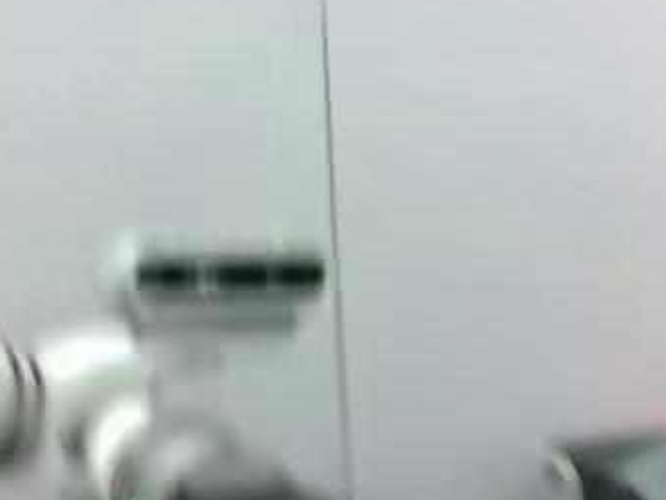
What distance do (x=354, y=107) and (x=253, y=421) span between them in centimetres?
20.3

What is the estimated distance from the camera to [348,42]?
732 mm

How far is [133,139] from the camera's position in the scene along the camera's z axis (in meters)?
0.702

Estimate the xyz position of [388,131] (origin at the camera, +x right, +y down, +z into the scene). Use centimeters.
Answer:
(3.4, -7.3, 74.2)

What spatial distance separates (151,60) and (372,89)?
137 millimetres

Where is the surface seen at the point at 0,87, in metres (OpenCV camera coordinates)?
(-0.190, -0.093, 0.680)

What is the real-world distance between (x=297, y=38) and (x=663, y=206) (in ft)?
0.874

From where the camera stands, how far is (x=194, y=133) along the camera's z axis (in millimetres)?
711

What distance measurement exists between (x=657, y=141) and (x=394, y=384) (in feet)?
0.768

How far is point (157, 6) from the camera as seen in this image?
0.700 m

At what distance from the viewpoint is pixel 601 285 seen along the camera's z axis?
30.99 inches

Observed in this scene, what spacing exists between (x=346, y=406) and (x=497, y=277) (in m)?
0.127

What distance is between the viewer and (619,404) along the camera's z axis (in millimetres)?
795

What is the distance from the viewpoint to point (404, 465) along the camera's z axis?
75.9 centimetres

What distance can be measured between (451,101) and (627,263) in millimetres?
160

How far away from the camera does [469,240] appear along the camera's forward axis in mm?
761

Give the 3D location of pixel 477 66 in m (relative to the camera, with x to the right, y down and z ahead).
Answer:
(0.090, -0.115, 0.755)

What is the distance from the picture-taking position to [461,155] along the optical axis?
29.78 inches
